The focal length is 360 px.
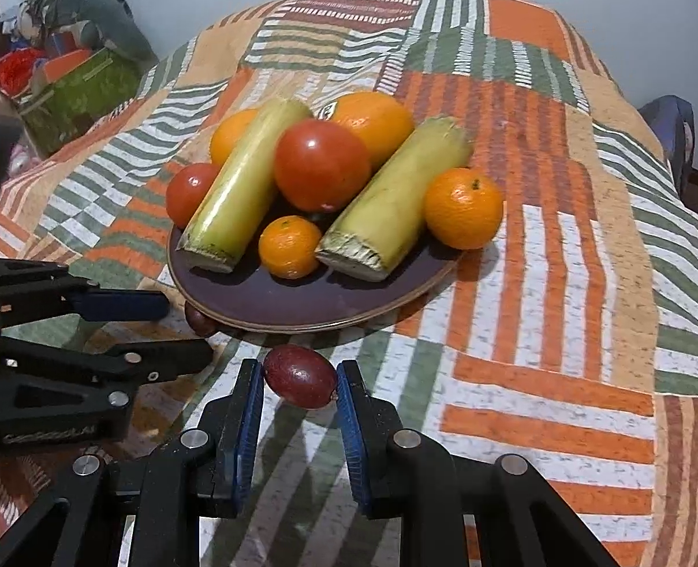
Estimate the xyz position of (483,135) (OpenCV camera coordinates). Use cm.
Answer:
(11.2, -11.7, 25.6)

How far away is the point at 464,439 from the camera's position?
0.127 m

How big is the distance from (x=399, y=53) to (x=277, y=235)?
0.274 metres

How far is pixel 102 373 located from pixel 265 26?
0.475 meters

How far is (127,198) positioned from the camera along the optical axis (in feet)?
0.911

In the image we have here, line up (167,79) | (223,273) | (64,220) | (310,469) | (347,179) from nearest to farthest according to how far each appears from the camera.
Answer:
(310,469), (347,179), (223,273), (64,220), (167,79)

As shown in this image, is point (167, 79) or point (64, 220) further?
point (167, 79)

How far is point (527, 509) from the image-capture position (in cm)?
5.6

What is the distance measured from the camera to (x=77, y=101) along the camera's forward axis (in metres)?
0.958

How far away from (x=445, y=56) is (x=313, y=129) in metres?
0.261

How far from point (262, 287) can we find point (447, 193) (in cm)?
10.5

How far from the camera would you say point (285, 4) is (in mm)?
409

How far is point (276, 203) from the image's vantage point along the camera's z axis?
0.196 meters

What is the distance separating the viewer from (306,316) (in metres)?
0.158

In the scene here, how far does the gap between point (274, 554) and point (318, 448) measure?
1.84 inches

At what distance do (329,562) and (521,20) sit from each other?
0.594 meters

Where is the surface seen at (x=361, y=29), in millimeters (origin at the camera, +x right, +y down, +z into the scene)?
(30, -331, 384)

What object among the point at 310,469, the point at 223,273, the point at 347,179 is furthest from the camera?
the point at 223,273

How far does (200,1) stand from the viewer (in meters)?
0.968

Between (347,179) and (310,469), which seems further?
(347,179)

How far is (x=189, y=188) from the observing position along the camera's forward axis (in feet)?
0.630

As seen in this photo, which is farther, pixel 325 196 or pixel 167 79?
pixel 167 79

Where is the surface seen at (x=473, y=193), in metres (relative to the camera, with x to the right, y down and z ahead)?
(0.053, -0.038, 0.141)
